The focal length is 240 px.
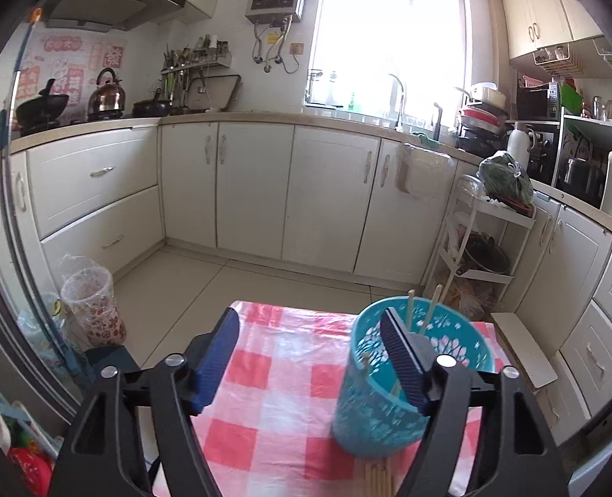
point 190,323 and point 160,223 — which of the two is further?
point 160,223

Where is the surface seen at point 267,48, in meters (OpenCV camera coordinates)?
(-0.258, -1.318, 1.194)

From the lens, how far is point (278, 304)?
1.068 metres

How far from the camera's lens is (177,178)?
1137 mm

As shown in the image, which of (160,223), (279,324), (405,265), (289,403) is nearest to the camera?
(289,403)

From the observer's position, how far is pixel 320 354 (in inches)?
13.09

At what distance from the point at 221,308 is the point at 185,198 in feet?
2.060

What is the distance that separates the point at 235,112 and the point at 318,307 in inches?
38.10

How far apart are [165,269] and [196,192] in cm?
44.1

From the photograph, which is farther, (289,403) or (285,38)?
(285,38)

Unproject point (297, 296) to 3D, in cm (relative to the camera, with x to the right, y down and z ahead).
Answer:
(-4.2, 22.3, 113.2)

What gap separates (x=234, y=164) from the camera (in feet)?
3.496

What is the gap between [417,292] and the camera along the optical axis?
119.1 centimetres

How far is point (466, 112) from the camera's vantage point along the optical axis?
39.12 inches

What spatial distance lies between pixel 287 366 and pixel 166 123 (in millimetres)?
1289

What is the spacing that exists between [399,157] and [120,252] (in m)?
1.365

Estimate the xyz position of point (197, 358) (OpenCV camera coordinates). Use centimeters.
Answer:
(-3.8, 3.8, 7.3)

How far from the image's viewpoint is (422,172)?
0.828m

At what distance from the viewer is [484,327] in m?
0.391

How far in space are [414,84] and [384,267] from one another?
1.226 m

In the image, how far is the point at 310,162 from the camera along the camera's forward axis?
1.013 m

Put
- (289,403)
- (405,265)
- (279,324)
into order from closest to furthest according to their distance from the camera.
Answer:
(289,403) → (279,324) → (405,265)

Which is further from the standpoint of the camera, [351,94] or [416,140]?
[351,94]
